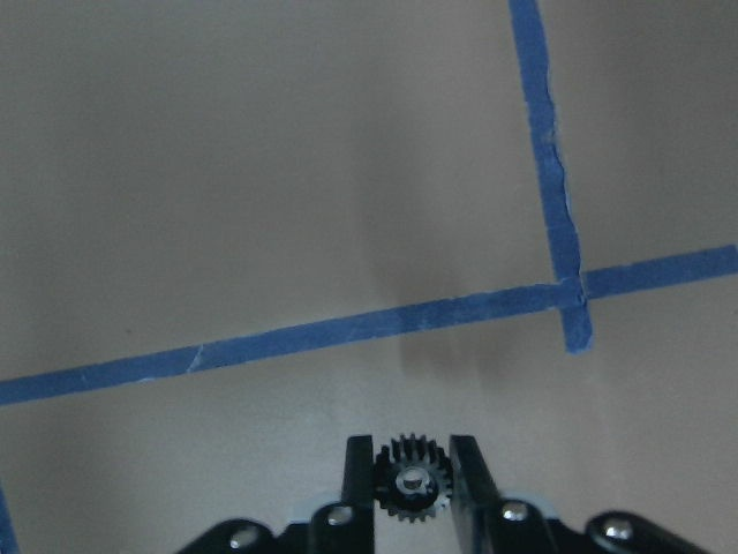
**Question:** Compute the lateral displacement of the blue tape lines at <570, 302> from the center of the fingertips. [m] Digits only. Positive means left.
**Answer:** -0.057

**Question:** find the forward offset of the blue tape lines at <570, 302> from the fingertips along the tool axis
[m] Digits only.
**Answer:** 0.032

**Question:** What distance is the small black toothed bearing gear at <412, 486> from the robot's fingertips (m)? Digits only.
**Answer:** 0.022

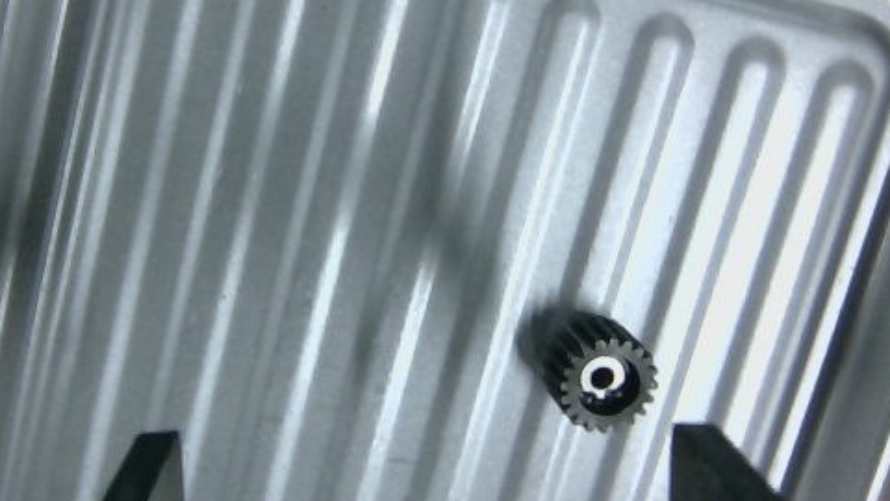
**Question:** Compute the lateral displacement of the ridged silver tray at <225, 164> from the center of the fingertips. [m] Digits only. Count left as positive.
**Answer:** 0.039

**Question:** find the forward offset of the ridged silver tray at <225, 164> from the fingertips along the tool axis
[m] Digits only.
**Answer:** 0.023

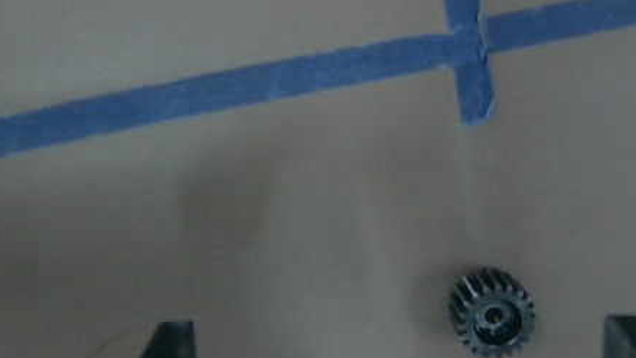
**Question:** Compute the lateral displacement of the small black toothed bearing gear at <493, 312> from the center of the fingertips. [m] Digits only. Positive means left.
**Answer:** -0.029

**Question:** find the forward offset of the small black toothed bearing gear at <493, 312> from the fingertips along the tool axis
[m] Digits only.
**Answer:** 0.023

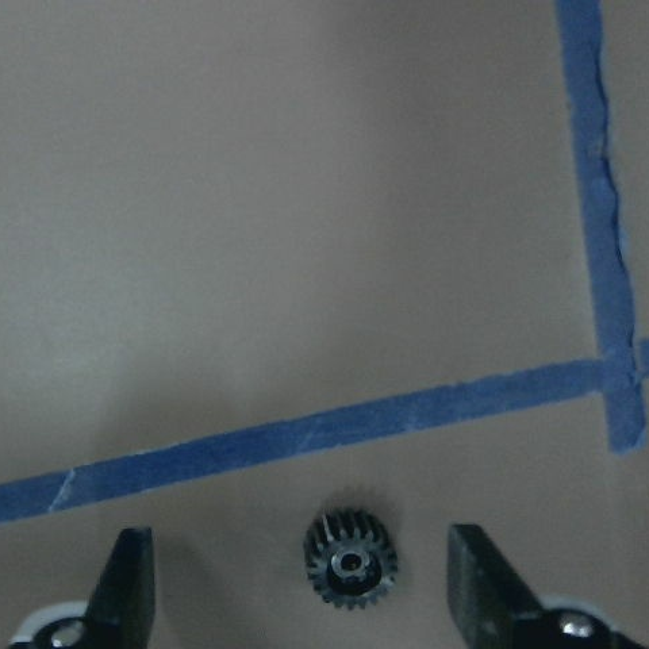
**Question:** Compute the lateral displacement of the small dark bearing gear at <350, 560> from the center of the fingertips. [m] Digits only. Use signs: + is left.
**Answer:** -0.013

